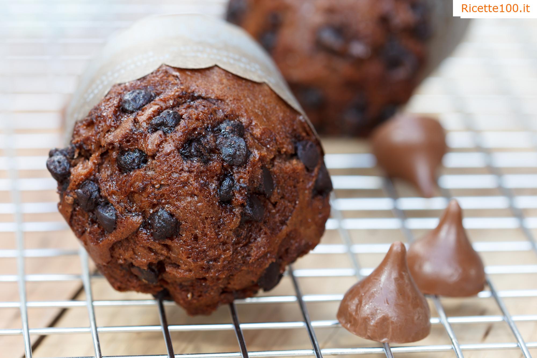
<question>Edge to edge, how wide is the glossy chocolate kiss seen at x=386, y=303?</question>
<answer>about 2.2 cm</answer>
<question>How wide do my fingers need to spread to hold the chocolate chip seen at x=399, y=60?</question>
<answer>about 0.8 cm</answer>
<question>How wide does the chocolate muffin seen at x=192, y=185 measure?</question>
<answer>about 6.1 cm</answer>
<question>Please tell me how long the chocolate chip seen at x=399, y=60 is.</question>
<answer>about 1.2 cm</answer>
